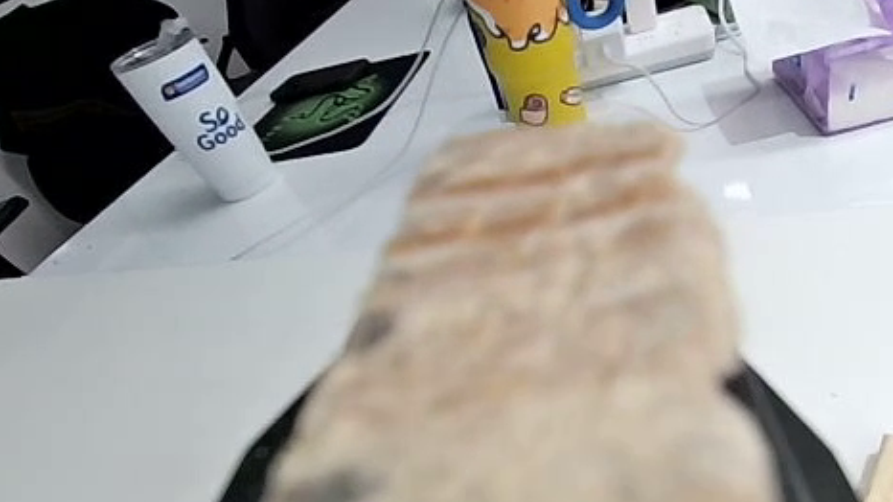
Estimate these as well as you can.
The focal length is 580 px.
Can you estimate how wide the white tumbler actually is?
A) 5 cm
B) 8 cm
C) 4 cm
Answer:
B)
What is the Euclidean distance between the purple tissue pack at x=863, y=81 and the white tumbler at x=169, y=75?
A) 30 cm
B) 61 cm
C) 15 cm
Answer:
B)
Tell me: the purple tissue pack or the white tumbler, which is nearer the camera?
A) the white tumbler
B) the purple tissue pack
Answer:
B)
